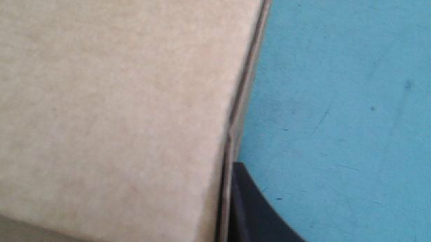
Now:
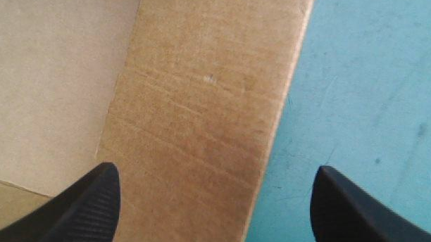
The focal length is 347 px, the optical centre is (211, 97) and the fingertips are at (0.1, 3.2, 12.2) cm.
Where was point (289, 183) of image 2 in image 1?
[294, 126]
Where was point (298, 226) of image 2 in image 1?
[305, 165]
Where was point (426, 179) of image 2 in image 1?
[417, 124]
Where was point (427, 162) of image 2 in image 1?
[415, 110]
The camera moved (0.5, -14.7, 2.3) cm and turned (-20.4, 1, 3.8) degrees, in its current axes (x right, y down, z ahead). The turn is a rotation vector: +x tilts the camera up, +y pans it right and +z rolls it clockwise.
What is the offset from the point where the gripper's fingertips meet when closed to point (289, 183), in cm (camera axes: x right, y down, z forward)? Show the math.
Same point in image 1: (294, 126)
Lens distortion: small
With the camera's turn undone = (294, 126) rotated by (20.4, -1, -3.8) degrees = (288, -6)
Disparity in y = -6 - 183 = -189 px
Pixels from centre = -6 - 97 = -103 px
Depth = (focal length * move down - pixels from centre * move ahead) / disparity = (347 * (-14.7) - (-103) * 2.3) / (-189) = (-5100.9 - (-236.9)) / (-189) = -4864 / (-189) = 25.7 cm
Right of the camera = (x - centre x) * depth / focal length = (289 - 211) * 25.7 / 347 = 5.8 cm
Down from the camera = (y - centre y) * depth / focal length = (183 - 97) * 25.7 / 347 = 6.4 cm
From the fingertips = (right, down, depth) - fingertips = (5.8, 6.4, 25.7) - (0.1, 3.2, 12.2) = (5.7, 3.2, 13.5) cm
Between the fingers? no
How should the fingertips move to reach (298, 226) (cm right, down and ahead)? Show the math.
Same point in image 1: (305, 165)
Lens distortion: small
With the camera's turn undone = (305, 165) rotated by (20.4, -1, -3.8) degrees = (298, 34)
Disparity in y = 34 - 226 = -192 px
Pixels from centre = 34 - 97 = -63 px
Depth = (focal length * move down - pixels from centre * move ahead) / disparity = (347 * (-14.7) - (-63) * 2.3) / (-192) = (-5100.9 - (-144.9)) / (-192) = -4956 / (-192) = 25.8 cm
Right of the camera = (x - centre x) * depth / focal length = (298 - 211) * 25.8 / 347 = 6.5 cm
Down from the camera = (y - centre y) * depth / focal length = (226 - 97) * 25.8 / 347 = 9.6 cm
From the fingertips = (right, down, depth) - fingertips = (6.5, 9.6, 25.8) - (0.1, 3.2, 12.2) = (6.4, 6.4, 13.6) cm
Between the fingers? no
